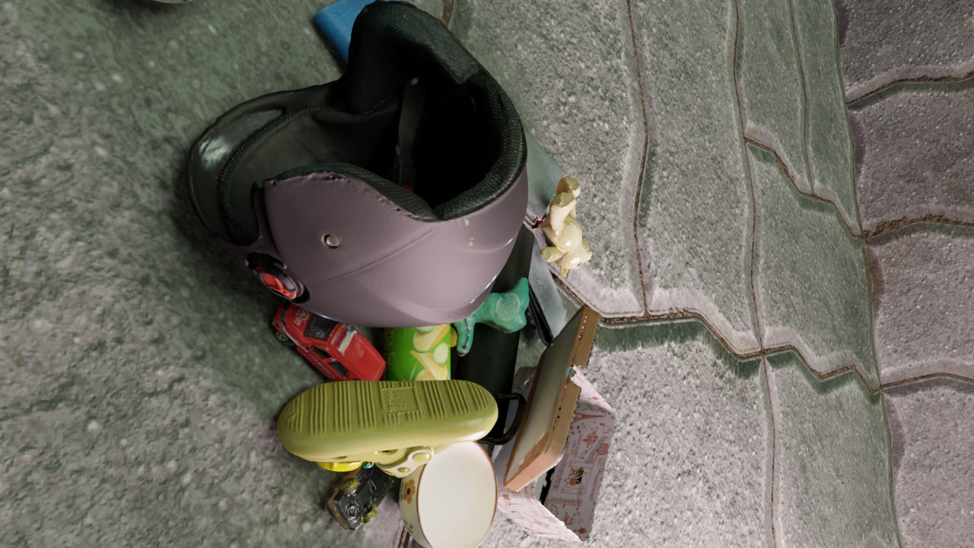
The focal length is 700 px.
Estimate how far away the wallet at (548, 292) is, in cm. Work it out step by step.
Opposite edges: (534, 238), (564, 324)
Physical span: about 11.7 cm
Span in the image = sqrt((564 - 534)^2 + (324 - 238)^2) = 91 px
Distance from the camera = focal length * physical span / span in the image = 700 * 11.7 / 91 = 90.0 cm
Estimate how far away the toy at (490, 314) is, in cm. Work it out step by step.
Opposite edges: (526, 278), (458, 355)
Physical span: about 10.8 cm
Span in the image = sqrt((526 - 458)^2 + (355 - 278)^2) = 103 px
Distance from the camera = focal length * physical span / span in the image = 700 * 10.8 / 103 = 73.4 cm
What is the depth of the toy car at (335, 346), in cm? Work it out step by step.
Opposite edges: (281, 303), (379, 380)
Physical span: about 11.4 cm
Span in the image = sqrt((379 - 281)^2 + (380 - 303)^2) = 125 px
Distance from the camera = focal length * physical span / span in the image = 700 * 11.4 / 125 = 63.8 cm
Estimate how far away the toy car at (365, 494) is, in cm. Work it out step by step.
Opposite edges: (376, 466), (340, 526)
Physical span: about 6.5 cm
Span in the image = sqrt((376 - 340)^2 + (526 - 466)^2) = 70 px
Distance from the camera = focal length * physical span / span in the image = 700 * 6.5 / 70 = 65.0 cm
